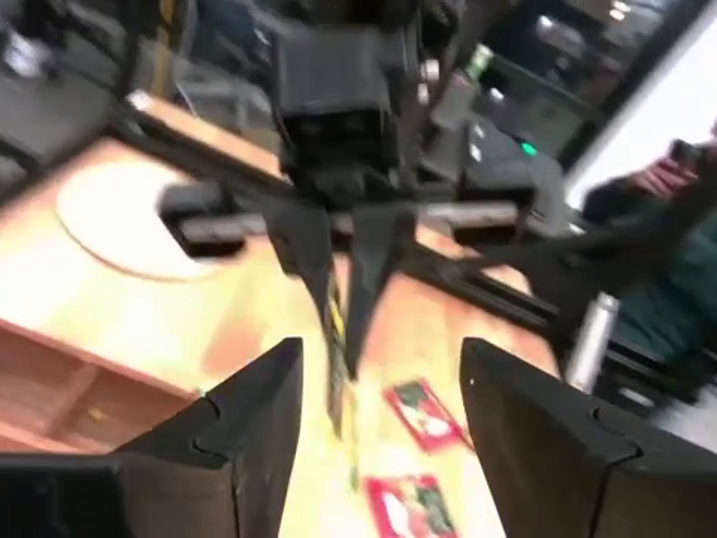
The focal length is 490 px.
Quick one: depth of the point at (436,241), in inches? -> The depth is 32.7 in.
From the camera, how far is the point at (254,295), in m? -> That's 0.544 m.
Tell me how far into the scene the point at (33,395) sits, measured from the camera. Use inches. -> 13.3 in, roughly.
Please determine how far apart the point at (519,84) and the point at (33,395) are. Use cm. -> Roughly 332.9 cm in a straight line.
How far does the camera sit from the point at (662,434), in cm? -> 6.8 cm or so.
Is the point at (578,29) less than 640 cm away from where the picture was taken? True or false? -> true
